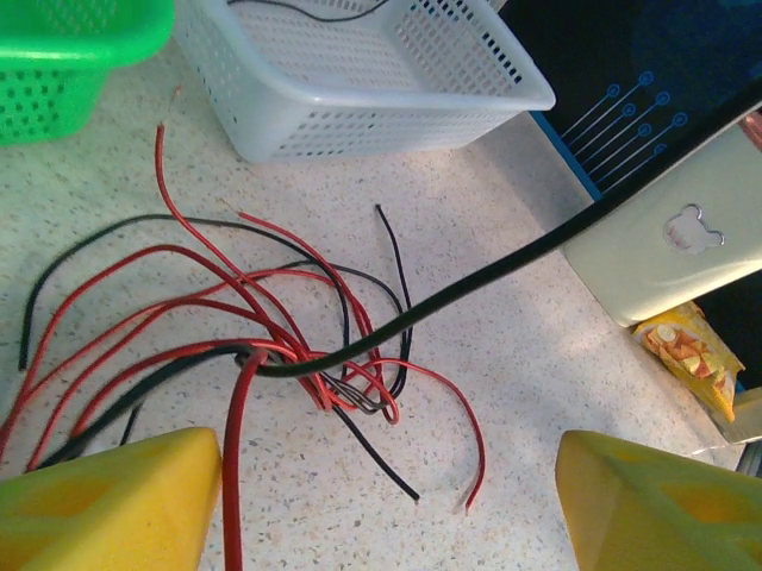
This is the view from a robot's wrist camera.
Question: If we only count the gripper's forward direction, how far is the green basket seen at 62,46 from the fingertips?
A) 9.8 cm B) 14.9 cm C) 22.9 cm D) 35.0 cm
Answer: B

Question: Quick one: lateral offset from the jaws to the green basket seen at 62,46?
A) 13.9 cm to the right B) 13.9 cm to the left
Answer: B

